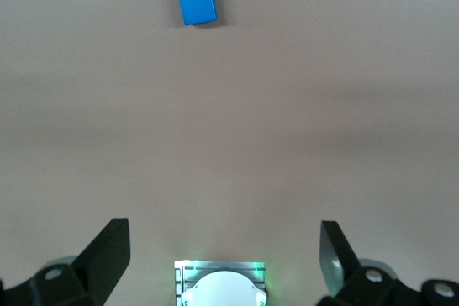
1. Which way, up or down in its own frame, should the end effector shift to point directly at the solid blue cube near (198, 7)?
Shift up.
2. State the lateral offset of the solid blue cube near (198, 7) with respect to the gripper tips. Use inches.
From here, 2.5 inches left.
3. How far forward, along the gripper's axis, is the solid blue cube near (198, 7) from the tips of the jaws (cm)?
Still 35.0 centimeters.
